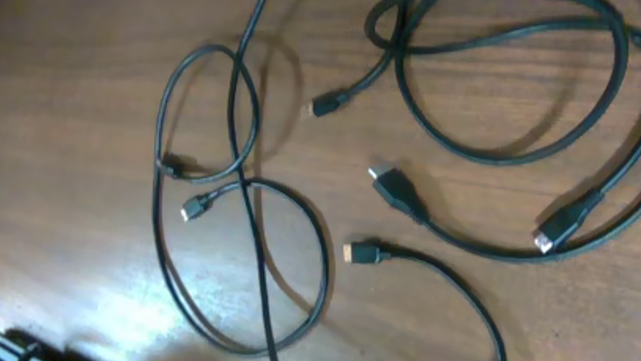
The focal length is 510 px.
### I want the one farther from the camera, the point at [615, 65] or the point at [259, 333].
A. the point at [259, 333]
B. the point at [615, 65]
A

### Report the depth value at the point at [540, 208].
A. 0.308 m
B. 0.454 m
A

### How far back from the lens is the point at [90, 104]?
A. 1.235 m
B. 0.563 m
B

### quick check: the point at [84, 186] or the point at [591, 191] closer to cam?
A. the point at [591, 191]
B. the point at [84, 186]
A

### What's the depth to the point at [490, 73]?
A. 0.332 m
B. 0.613 m
A

### what is distance between the point at [591, 191] and the point at [490, 73]
A. 0.031 m
B. 0.097 m
C. 0.173 m
D. 0.055 m
B

